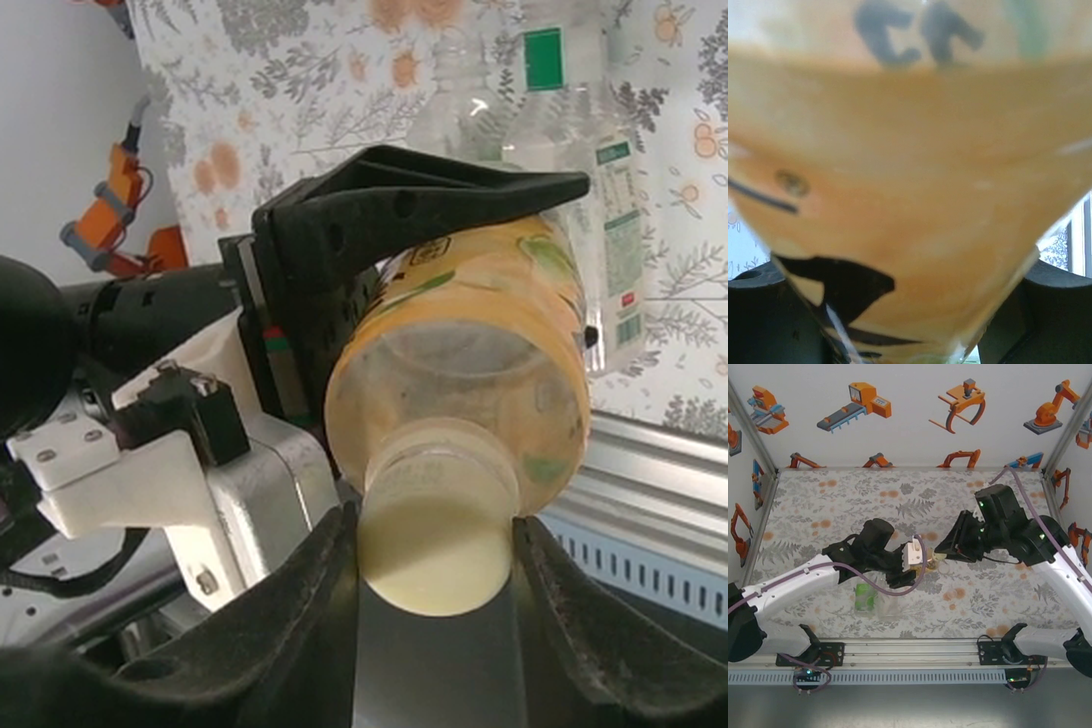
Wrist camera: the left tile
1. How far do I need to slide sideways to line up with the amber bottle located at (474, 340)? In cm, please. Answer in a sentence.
The horizontal offset in the image from the tool tip to the amber bottle located at (474, 340) is 0.7 cm right.
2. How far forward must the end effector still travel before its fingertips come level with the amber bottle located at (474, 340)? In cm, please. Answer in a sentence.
To be level with the amber bottle located at (474, 340), the gripper must still advance 4.1 cm.
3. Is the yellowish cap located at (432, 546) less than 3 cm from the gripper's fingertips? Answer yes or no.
Yes.
